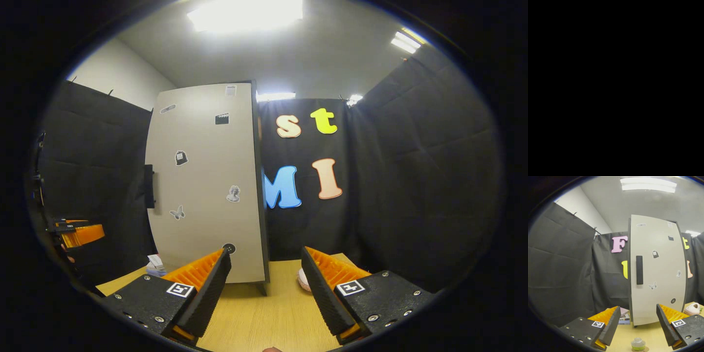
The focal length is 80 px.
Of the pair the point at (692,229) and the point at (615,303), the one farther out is the point at (692,229).
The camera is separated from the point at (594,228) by 1.50 m.
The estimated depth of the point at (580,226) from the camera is 1.09 m.
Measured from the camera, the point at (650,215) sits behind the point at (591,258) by 0.58 m.
